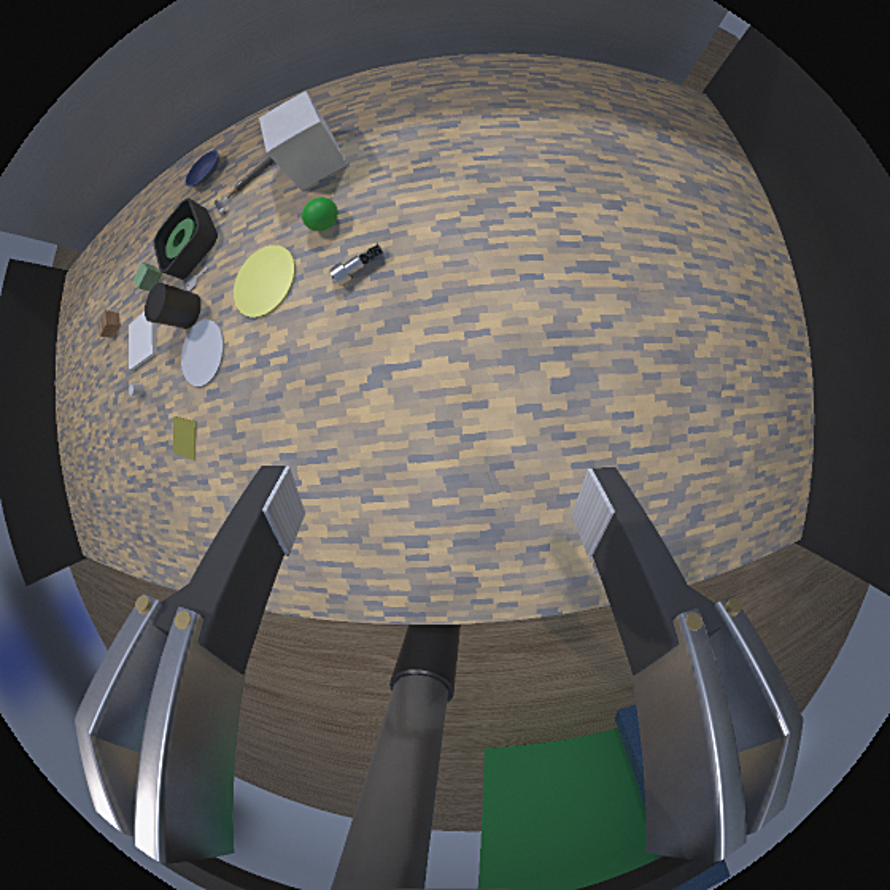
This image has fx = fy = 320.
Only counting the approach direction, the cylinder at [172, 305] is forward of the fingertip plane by 263 mm.
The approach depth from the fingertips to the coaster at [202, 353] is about 278 mm.
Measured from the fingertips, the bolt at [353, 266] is 294 mm away.
